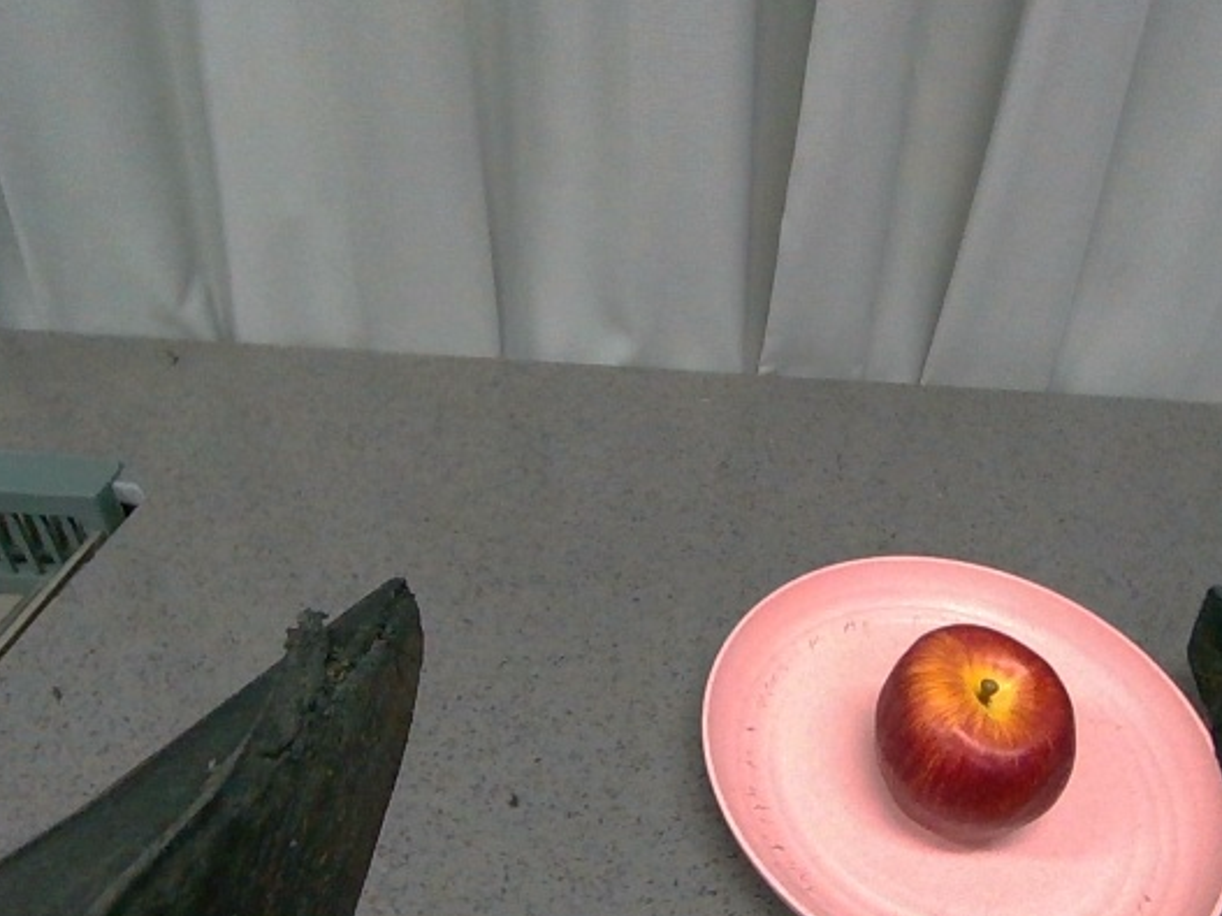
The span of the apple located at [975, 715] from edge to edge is 3 inches.
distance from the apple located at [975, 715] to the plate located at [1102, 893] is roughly 4 inches
